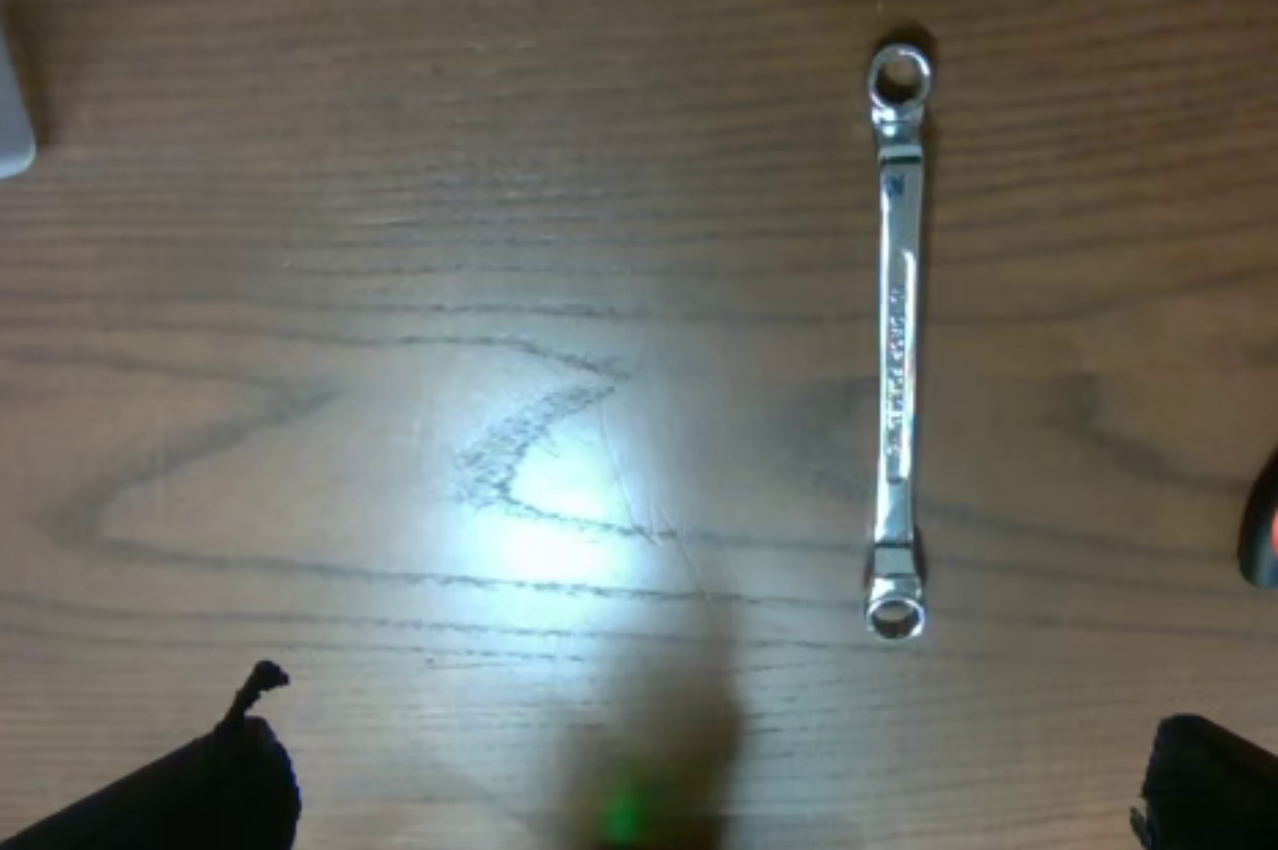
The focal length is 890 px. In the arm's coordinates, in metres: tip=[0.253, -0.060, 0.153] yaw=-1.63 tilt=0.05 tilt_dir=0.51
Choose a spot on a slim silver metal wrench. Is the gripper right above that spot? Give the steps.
Slim silver metal wrench: pixel (898, 333)
Going straight down, the gripper lands at: (732, 366)
Offset right in the image: about 0.043 m
Offset up in the image: about 0.012 m
Image right, in the arm's axes = (cos(yaw), sin(yaw)) = (cos(-1.63), sin(-1.63)) = (-0.059, -0.998)
Image up, in the arm's axes = (-sin(yaw), cos(yaw)) = (0.998, -0.059)
Move = offset right * image right + offset up * image up = 0.043 * (-0.059, -0.998) + 0.012 * (0.998, -0.059) = (0.009, -0.044) m
New position = tip + move = (0.253, -0.060) + (0.009, -0.044) = (0.262, -0.104) m
Distance to move = sqrt(0.009^2 + (-0.044)^2) = 0.045 m
Lined up (within 0.02 m)? 0.045 >= 0.02, so no
